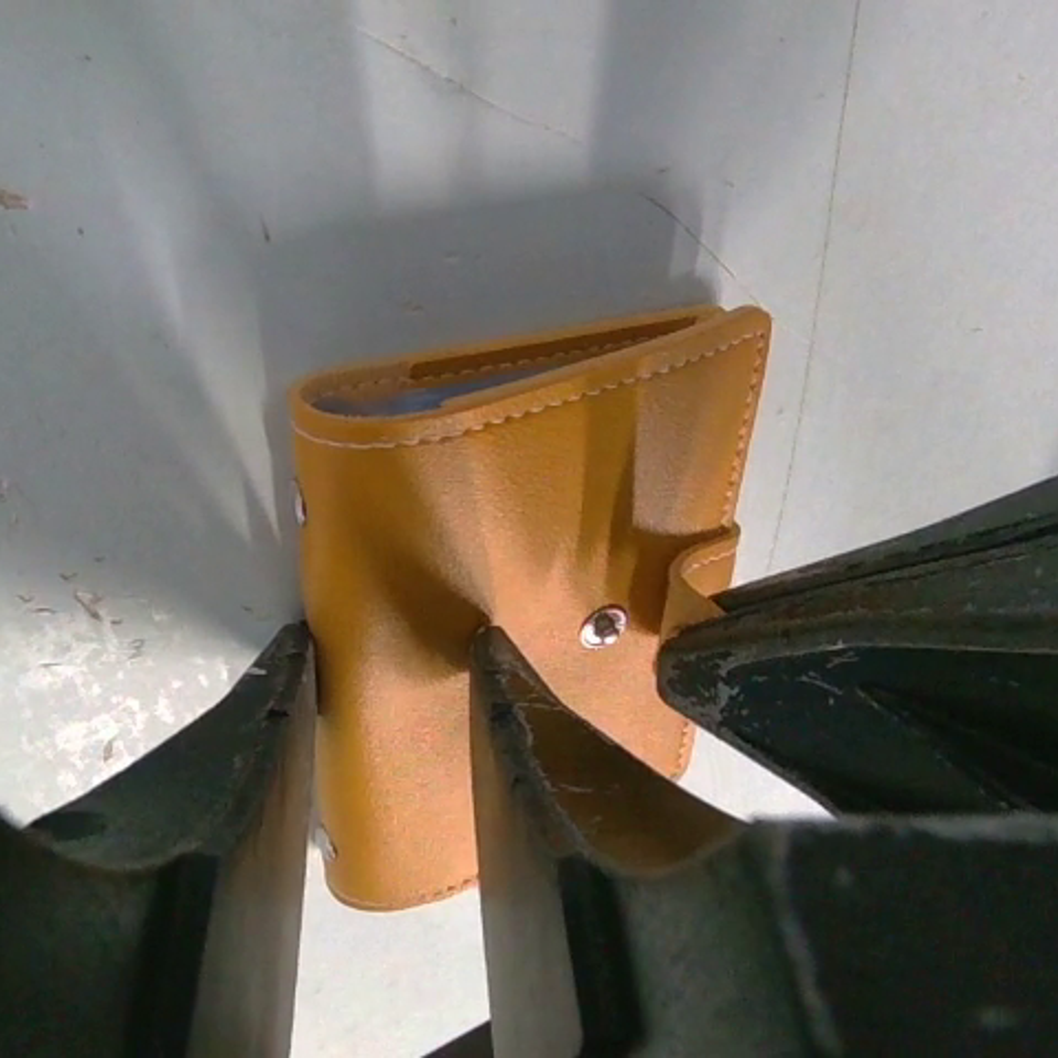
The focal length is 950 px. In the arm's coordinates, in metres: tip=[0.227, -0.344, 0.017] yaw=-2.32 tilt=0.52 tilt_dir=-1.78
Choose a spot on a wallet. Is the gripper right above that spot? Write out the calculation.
Wallet: pixel (521, 463)
Going straight down, the gripper lands at: (397, 651)
Gap right in the picture ≈ 0.014 m
Gap up in the picture ≈ 0.035 m
Picture right, in the arm's axes = (cos(yaw), sin(yaw)) = (cos(-2.32), sin(-2.32)) = (-0.681, -0.732)
Picture up, in the arm's axes = (-sin(yaw), cos(yaw)) = (0.732, -0.681)
Move = gap right × picture right + gap up × picture up = 0.014 × (-0.681, -0.732) + 0.035 × (0.732, -0.681) = (0.016, -0.034) m
Goal = tip + move = (0.227, -0.344) + (0.016, -0.034) = (0.243, -0.378) m
Length of the move = √(0.016² + (-0.034)²) = 0.038 m
Lined up (within 0.02 m)? 0.038 ≥ 0.02, so no
